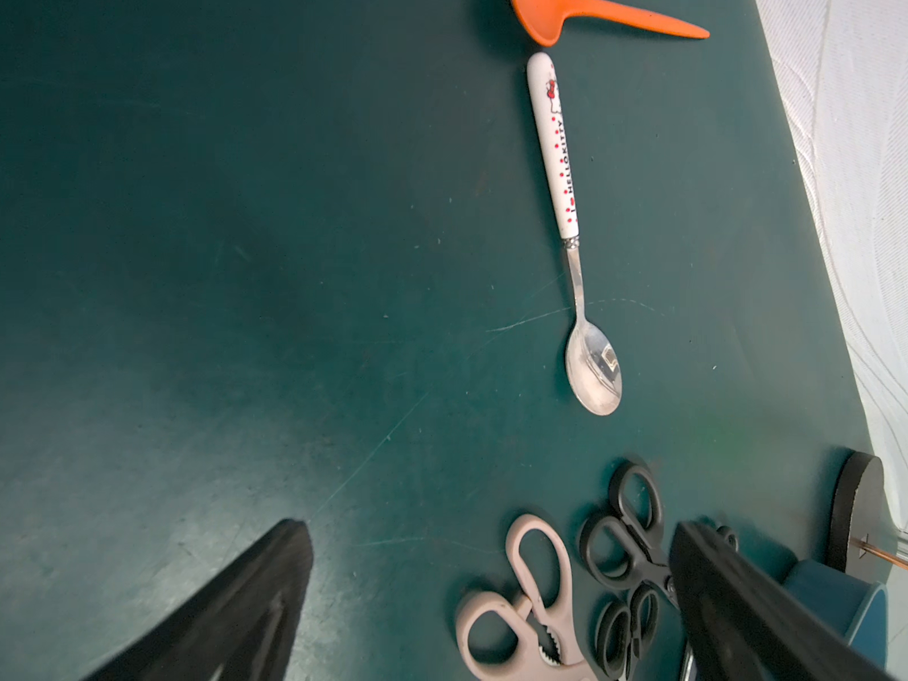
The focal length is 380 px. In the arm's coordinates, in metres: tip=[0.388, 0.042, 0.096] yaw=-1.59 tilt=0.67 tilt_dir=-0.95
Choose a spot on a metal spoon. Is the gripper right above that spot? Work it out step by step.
Metal spoon: pixel (571, 235)
Spot straight below the gripper: (386, 437)
Offset right in the picture ≈ 0.096 m
Offset up in the picture ≈ 0.087 m
Picture right, in the arm's axes = (cos(yaw), sin(yaw)) = (cos(-1.59), sin(-1.59)) = (-0.019, -1.000)
Picture up, in the arm's axes = (-sin(yaw), cos(yaw)) = (1.000, -0.019)
Move = offset right · picture right + offset up · picture up = 0.096 · (-0.019, -1.000) + 0.087 · (1.000, -0.019) = (0.085, -0.098) m
Target = tip + move = (0.388, 0.042) + (0.085, -0.098) = (0.473, -0.056) m
Distance to move = √(0.085² + (-0.098)²) = 0.130 m
Lined up (within 0.02 m)? 0.130 ≥ 0.02, so no
